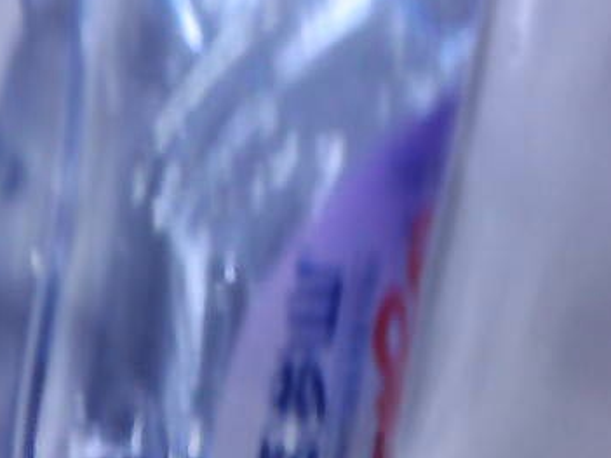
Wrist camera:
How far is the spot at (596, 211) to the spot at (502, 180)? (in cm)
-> 1.4 cm
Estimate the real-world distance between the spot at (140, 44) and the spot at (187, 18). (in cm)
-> 0.9 cm
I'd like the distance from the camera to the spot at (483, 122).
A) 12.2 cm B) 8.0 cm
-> A)
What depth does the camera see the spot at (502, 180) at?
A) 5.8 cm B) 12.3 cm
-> B)
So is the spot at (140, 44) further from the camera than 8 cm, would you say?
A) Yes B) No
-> A)
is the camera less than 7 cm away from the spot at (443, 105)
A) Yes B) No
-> B)
